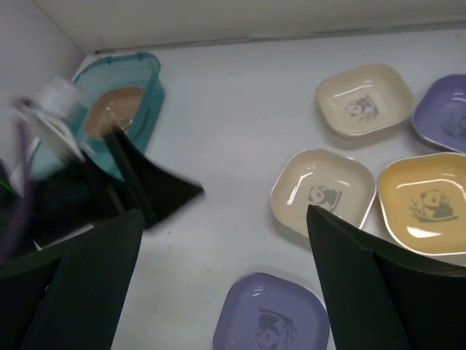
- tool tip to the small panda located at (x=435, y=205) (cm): 39.5
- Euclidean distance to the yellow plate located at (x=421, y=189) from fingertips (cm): 39.6
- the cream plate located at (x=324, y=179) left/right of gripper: right
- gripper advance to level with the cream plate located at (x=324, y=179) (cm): 22.5
